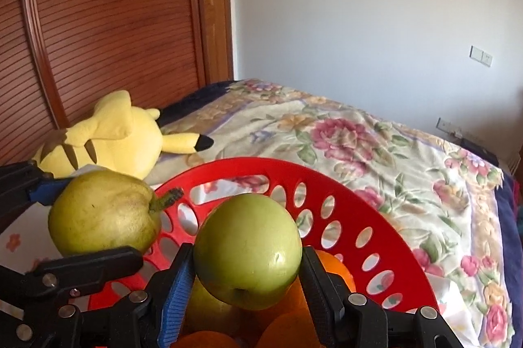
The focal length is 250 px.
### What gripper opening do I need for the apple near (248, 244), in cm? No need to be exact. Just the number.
5

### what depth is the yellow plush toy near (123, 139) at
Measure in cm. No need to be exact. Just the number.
58

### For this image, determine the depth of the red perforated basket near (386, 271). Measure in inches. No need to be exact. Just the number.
7

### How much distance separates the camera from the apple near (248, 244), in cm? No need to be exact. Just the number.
10

